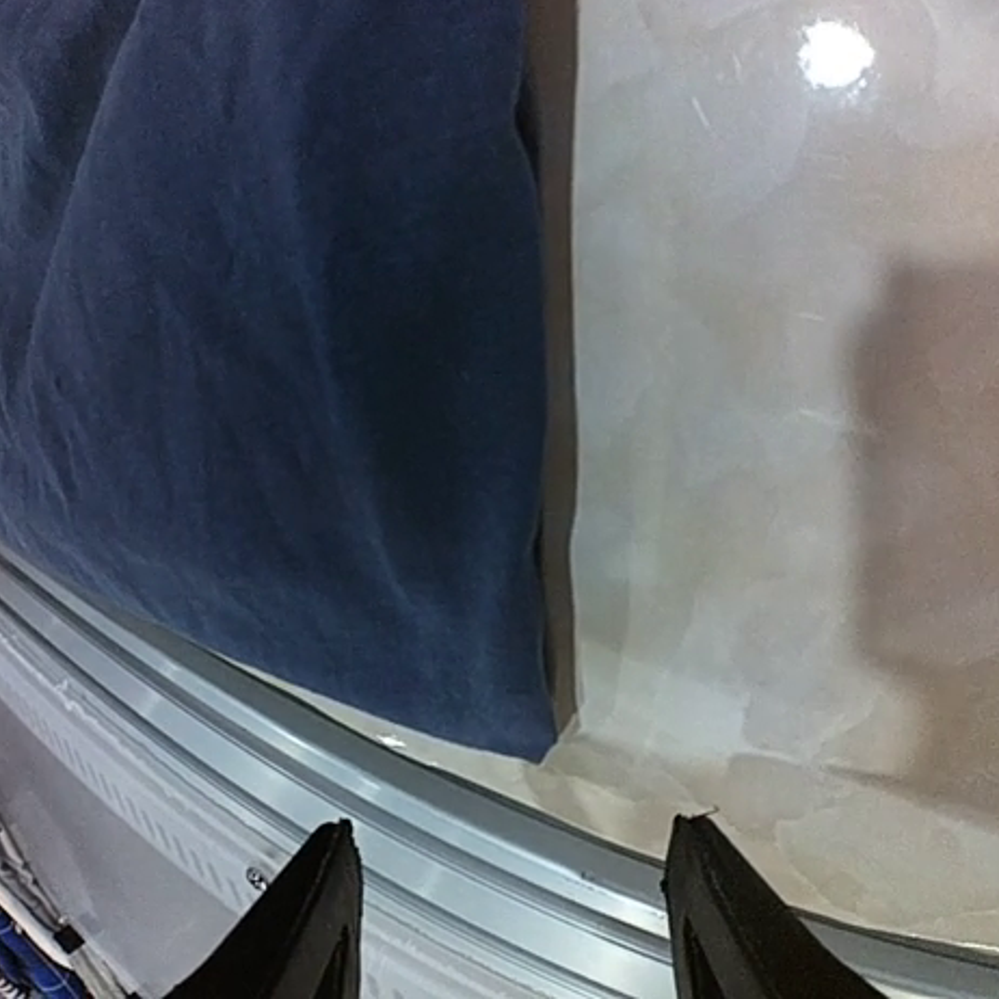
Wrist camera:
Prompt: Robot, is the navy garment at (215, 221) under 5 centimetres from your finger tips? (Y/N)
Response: N

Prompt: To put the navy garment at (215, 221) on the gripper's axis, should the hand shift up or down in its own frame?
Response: up

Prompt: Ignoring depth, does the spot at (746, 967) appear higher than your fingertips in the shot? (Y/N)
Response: N

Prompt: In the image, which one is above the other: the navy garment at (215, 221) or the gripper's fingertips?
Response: the navy garment at (215, 221)

